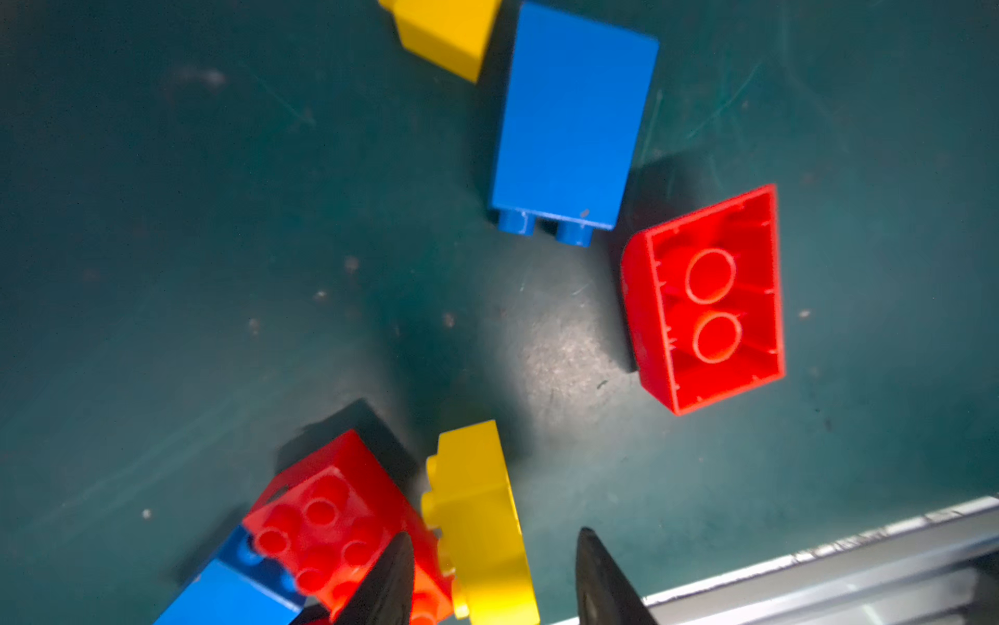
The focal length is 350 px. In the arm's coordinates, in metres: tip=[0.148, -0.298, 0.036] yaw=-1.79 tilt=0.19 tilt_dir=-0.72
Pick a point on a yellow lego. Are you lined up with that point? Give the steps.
Yellow lego: at (466, 504)
Spot straight below the gripper: (491, 536)
Error right in the image ≈ -0.007 m
Error up in the image ≈ 0.012 m
Image right, in the arm's axes = (cos(yaw), sin(yaw)) = (cos(-1.79), sin(-1.79)) = (-0.217, -0.976)
Image up, in the arm's axes = (-sin(yaw), cos(yaw)) = (0.976, -0.217)
Move = error right * image right + error up * image up = -0.007 * (-0.217, -0.976) + 0.012 * (0.976, -0.217) = (0.013, 0.004) m
Target = tip + move = (0.148, -0.298) + (0.013, 0.004) = (0.161, -0.294) m
Distance to move = sqrt(0.013^2 + 0.004^2) = 0.014 m
Lined up (within 0.02 m)? 0.014 < 0.02, so yes
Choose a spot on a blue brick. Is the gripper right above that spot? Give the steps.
Blue brick: at (580, 72)
Spot straight below the gripper: (491, 536)
Error right in the image ≈ 0.021 m
Error up in the image ≈ 0.105 m
Image right, in the arm's axes = (cos(yaw), sin(yaw)) = (cos(-1.79), sin(-1.79)) = (-0.217, -0.976)
Image up, in the arm's axes = (-sin(yaw), cos(yaw)) = (0.976, -0.217)
Move = error right * image right + error up * image up = 0.021 * (-0.217, -0.976) + 0.105 * (0.976, -0.217) = (0.098, -0.043) m
Target = tip + move = (0.148, -0.298) + (0.098, -0.043) = (0.246, -0.341) m
Distance to move = sqrt(0.098^2 + (-0.043)^2) = 0.107 m
Lined up (within 0.02 m)? 0.107 >= 0.02, so no
